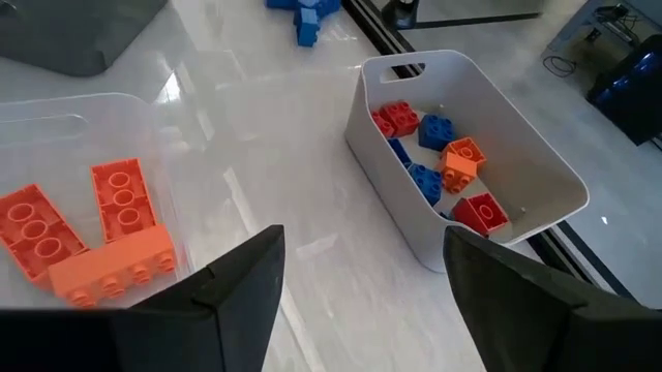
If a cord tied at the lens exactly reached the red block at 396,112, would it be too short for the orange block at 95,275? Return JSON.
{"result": "no"}
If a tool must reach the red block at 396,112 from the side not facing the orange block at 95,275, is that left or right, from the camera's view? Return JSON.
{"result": "right"}
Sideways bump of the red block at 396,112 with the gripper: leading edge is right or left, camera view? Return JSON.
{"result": "right"}
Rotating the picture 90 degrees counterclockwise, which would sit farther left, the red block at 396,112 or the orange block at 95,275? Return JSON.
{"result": "the red block"}
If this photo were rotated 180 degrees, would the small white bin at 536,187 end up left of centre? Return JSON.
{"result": "yes"}
